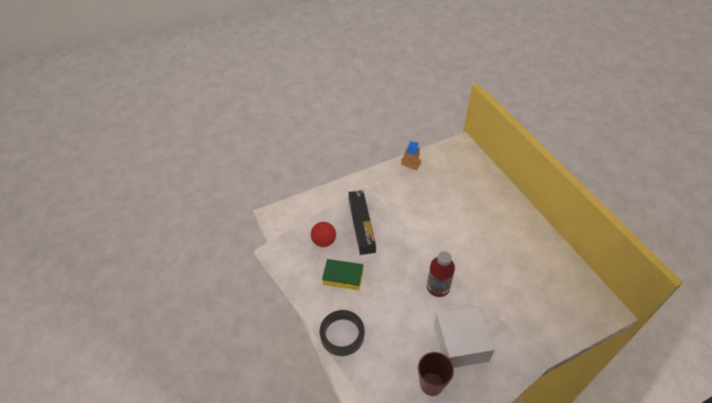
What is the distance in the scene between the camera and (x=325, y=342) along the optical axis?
1.136 meters

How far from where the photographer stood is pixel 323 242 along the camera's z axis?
1.286 meters

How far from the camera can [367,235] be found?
4.267 ft

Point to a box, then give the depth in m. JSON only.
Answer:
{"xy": [362, 222], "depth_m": 1.326}

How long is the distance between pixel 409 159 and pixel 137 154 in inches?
72.11

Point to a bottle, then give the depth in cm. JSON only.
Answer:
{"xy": [441, 274], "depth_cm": 115.6}

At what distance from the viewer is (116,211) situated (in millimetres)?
2494

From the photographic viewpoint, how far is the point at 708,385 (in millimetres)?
1915

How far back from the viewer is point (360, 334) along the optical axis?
114.6 centimetres

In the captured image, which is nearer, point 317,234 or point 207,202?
point 317,234

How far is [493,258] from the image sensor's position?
1297mm

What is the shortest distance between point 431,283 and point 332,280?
0.768 ft

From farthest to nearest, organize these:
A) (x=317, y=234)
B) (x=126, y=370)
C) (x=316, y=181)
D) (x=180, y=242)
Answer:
(x=316, y=181)
(x=180, y=242)
(x=126, y=370)
(x=317, y=234)

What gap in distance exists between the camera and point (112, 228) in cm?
242.6

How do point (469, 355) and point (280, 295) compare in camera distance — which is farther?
point (280, 295)

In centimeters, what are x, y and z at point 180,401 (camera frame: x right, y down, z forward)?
(-65.3, 74.4, 191.2)

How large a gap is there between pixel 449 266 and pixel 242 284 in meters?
1.298

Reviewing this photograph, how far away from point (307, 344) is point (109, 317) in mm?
839

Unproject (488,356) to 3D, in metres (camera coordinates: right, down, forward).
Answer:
(0.282, 0.330, 1.098)
